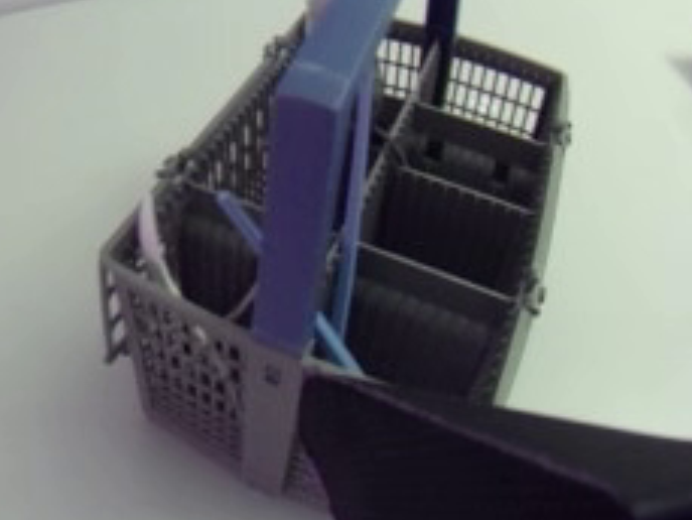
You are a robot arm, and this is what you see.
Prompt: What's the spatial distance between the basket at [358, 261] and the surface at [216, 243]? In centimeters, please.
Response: 6.2

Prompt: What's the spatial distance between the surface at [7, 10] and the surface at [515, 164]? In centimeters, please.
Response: 51.6

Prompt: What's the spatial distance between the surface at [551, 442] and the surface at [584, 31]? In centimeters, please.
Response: 65.2

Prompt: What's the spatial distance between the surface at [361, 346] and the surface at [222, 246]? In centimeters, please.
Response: 7.3

